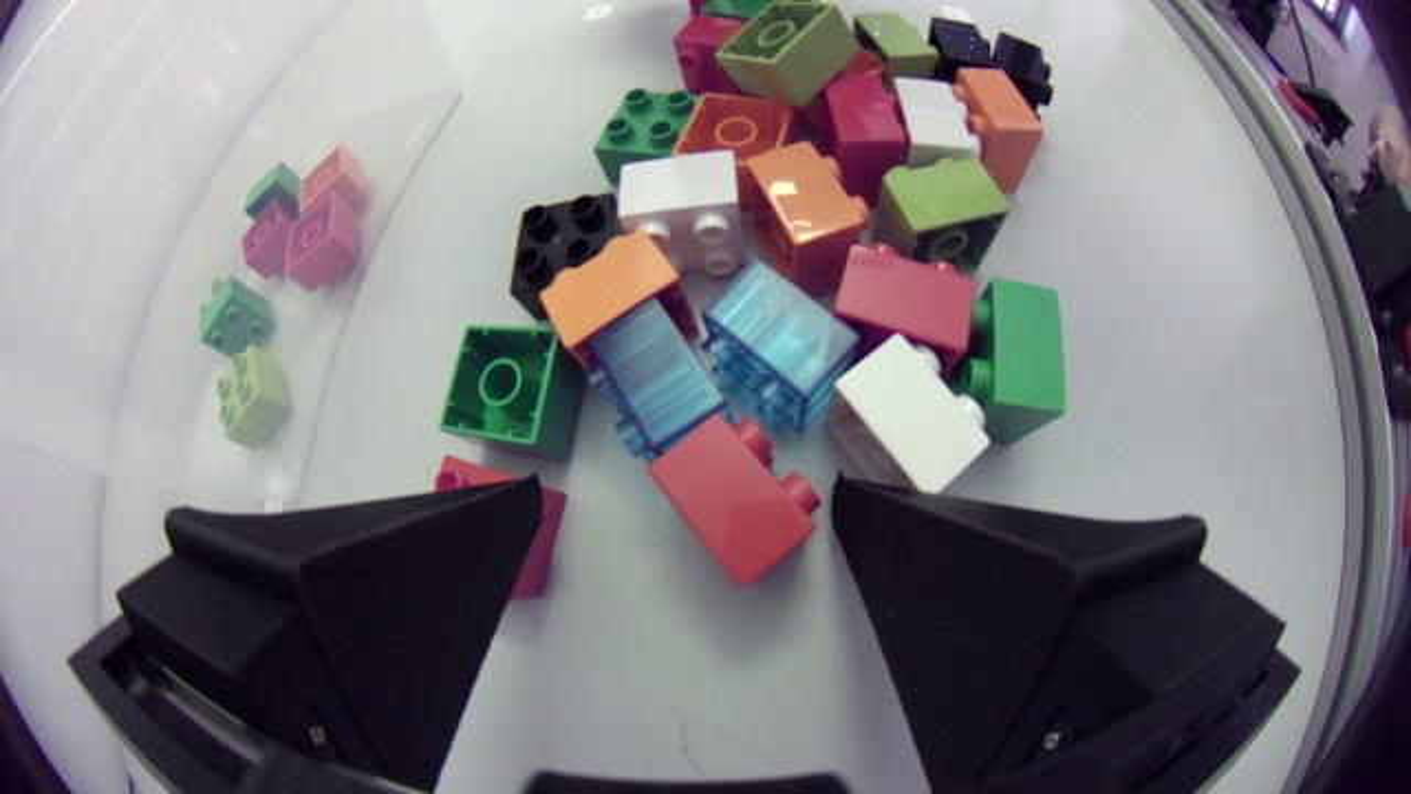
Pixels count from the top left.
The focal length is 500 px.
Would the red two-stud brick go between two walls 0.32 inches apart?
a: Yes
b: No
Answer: b: No
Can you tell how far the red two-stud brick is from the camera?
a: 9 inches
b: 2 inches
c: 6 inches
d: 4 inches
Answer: d: 4 inches
